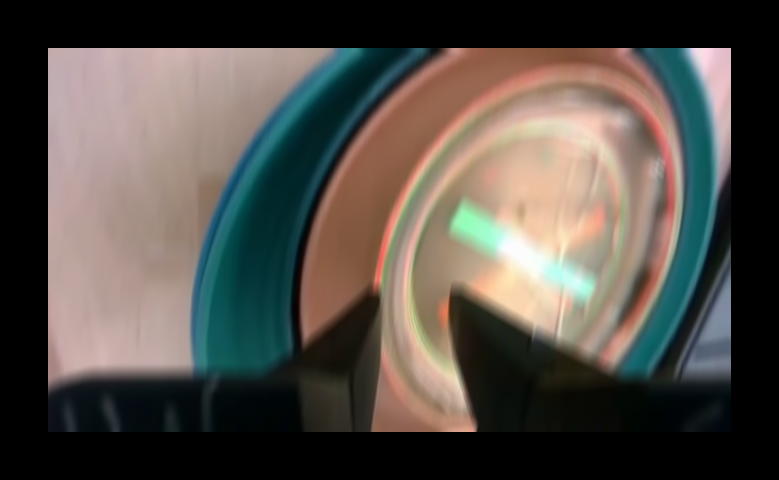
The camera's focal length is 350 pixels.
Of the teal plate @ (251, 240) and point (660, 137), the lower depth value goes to the teal plate @ (251, 240).
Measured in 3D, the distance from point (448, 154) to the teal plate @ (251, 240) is 8 centimetres.
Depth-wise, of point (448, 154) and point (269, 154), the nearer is point (269, 154).
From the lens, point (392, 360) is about 13 centimetres away.
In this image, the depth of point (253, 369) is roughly 12 centimetres.
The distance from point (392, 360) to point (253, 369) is 5 centimetres.
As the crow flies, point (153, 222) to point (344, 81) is 8 centimetres.
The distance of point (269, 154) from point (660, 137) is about 17 centimetres.
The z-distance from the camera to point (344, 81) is 10 centimetres.
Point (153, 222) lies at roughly 12 centimetres from the camera.
